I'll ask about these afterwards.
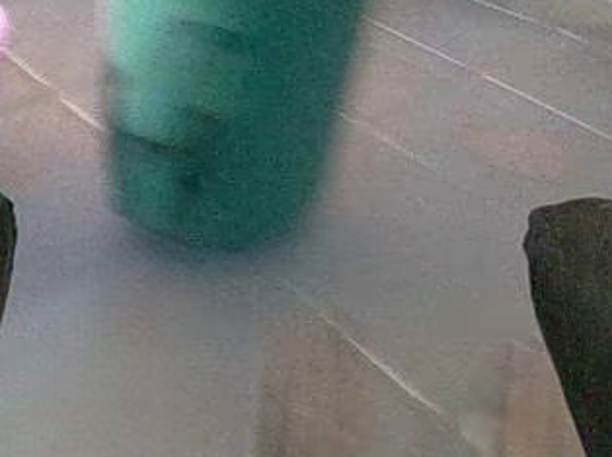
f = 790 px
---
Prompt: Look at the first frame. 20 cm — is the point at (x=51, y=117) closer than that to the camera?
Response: No.

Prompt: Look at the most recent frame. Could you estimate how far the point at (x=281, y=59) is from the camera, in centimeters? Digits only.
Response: 19.6

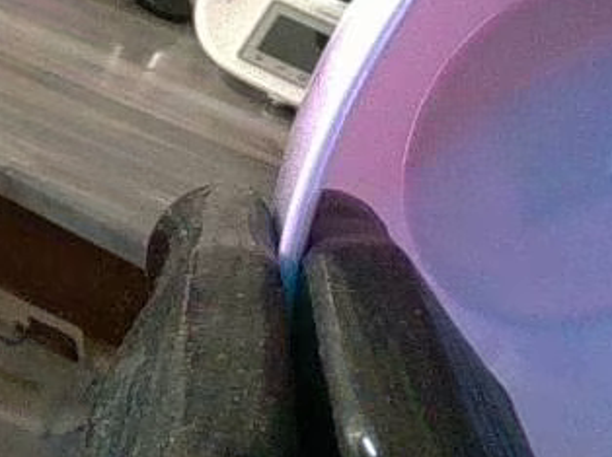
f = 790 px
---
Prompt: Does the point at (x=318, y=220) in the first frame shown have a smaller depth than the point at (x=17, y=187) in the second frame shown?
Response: Yes.

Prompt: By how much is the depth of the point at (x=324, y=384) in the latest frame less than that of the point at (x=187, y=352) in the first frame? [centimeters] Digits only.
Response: 14.8

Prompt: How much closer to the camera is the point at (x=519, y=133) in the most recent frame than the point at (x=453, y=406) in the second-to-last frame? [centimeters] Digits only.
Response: 8.4

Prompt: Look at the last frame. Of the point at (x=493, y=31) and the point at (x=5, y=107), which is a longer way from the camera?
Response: point at (x=5, y=107)

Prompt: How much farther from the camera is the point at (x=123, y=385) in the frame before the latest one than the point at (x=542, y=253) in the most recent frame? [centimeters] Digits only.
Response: 5.4

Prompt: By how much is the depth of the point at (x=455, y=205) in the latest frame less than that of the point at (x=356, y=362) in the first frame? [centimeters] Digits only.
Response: 8.9

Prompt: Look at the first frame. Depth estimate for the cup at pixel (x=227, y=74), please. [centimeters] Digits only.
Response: 19.4

